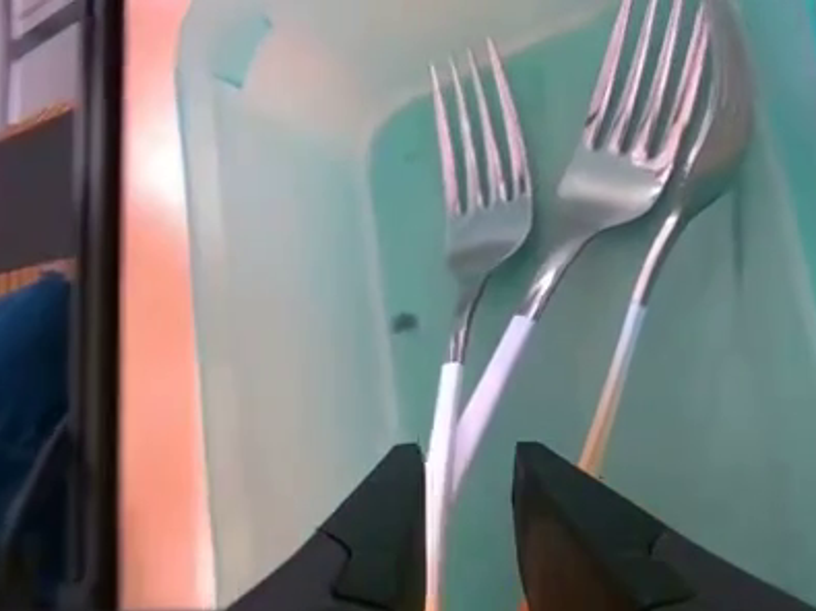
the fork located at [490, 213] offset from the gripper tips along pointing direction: 9.5cm
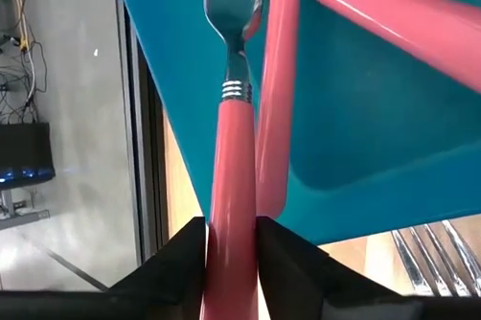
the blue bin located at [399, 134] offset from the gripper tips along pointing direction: 3.1cm
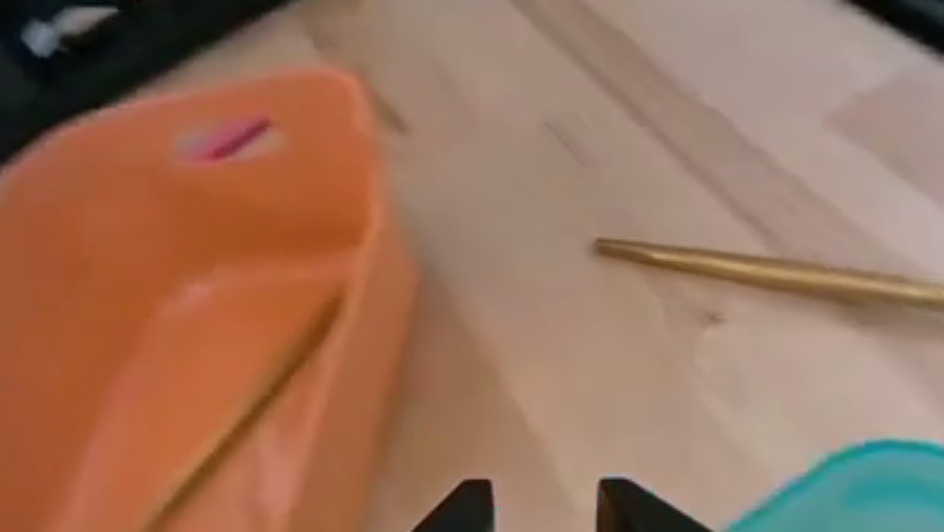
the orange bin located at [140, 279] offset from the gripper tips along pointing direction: 20.3cm
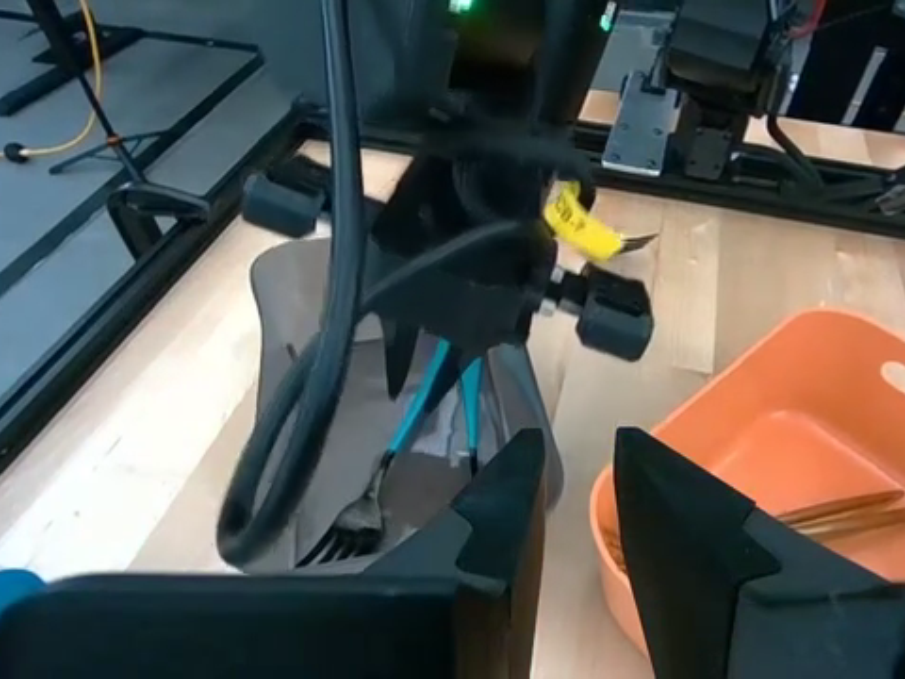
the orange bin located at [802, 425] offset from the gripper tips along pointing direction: 23.0cm
